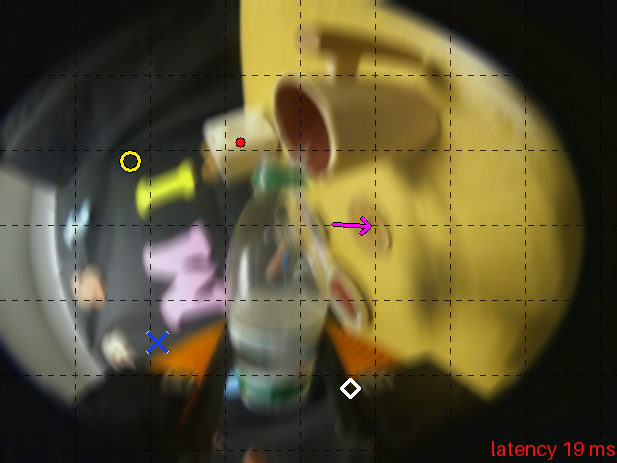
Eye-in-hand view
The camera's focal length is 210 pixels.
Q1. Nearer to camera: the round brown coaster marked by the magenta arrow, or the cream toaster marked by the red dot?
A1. the round brown coaster

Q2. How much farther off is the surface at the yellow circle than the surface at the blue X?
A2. 18 cm

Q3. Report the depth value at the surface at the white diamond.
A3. 6 cm

